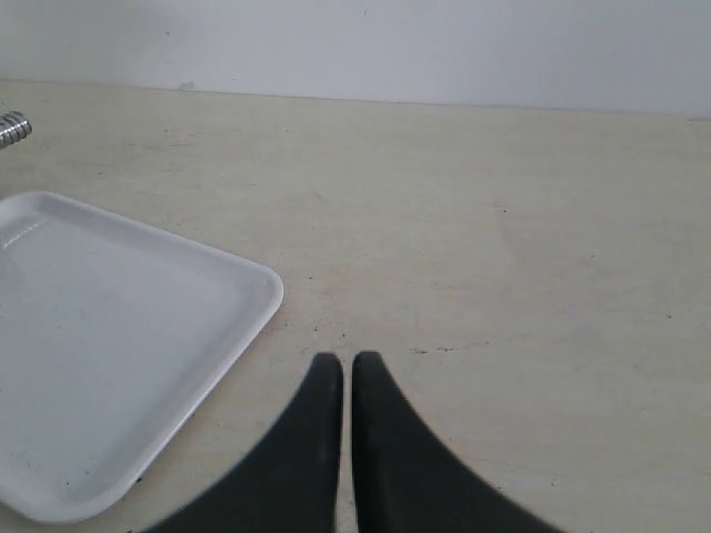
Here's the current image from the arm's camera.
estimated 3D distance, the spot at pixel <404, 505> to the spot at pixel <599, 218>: 47.8 cm
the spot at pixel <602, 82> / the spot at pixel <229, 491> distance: 70.5 cm
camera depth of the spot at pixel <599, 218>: 48.9 cm
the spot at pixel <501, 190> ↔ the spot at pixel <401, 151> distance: 11.7 cm
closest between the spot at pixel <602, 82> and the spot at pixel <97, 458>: The spot at pixel <97, 458>
